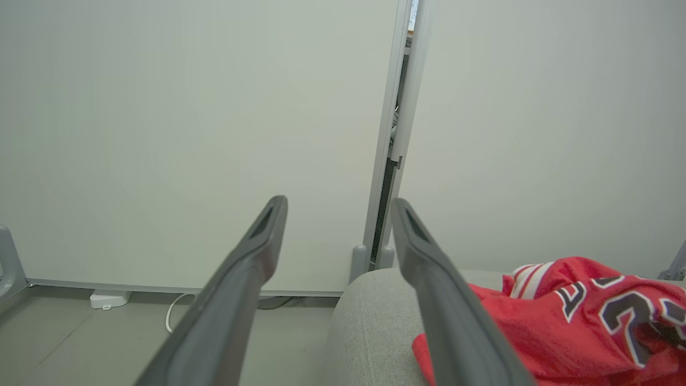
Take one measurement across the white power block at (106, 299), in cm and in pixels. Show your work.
True size ≈ 9.8 cm
Edge pixels: (90, 299), (127, 301)
Size in pixels = √((127 - 90)² + (301 - 299)²) = 37 px
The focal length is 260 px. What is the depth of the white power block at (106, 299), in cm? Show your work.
Depth = focal length · true size / size in pixels = 260 · 9.8 / 37 = 68.9 cm
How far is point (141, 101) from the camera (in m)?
0.565
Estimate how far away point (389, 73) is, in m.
0.590
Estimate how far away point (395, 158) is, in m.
0.659
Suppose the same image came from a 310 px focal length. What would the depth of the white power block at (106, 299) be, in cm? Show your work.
Depth = focal length · true size / size in pixels = 310 · 9.8 / 37 = 82.1 cm
